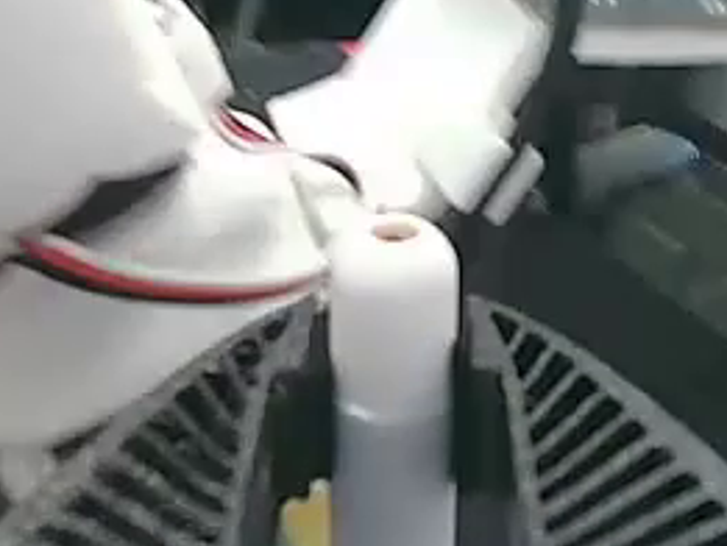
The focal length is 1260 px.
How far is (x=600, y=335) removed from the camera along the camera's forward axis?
59.1 centimetres

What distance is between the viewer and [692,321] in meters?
0.615

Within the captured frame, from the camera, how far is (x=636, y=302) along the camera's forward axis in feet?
2.037

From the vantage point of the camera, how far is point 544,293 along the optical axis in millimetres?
612

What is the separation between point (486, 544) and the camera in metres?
0.463

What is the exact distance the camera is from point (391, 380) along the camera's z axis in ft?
0.420

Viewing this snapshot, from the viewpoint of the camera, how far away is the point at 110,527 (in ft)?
0.330
